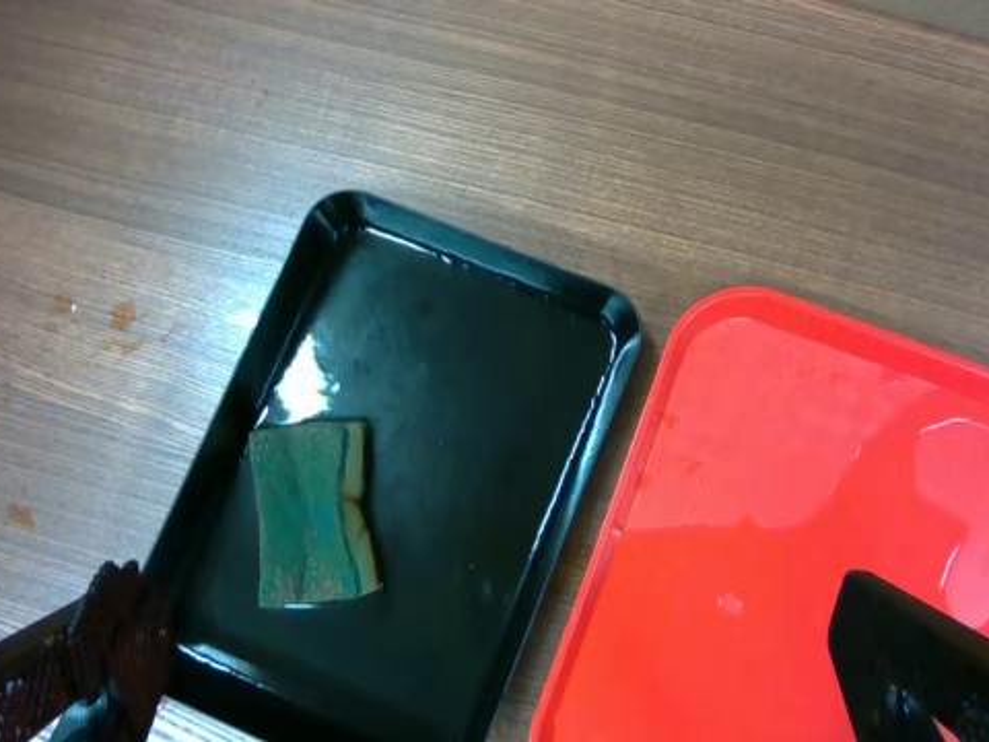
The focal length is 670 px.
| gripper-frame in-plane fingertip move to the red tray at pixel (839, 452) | right by 0.186 m; down by 0.127 m |
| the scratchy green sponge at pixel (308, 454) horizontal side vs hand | left |
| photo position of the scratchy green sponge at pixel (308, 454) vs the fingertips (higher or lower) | higher |
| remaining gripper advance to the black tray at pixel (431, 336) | 0.277 m |
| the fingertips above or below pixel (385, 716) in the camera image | above |
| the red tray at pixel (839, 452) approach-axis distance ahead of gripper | 0.237 m |
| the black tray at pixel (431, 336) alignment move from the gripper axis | left by 0.039 m; down by 0.076 m |
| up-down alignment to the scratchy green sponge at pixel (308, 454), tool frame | down by 0.127 m |
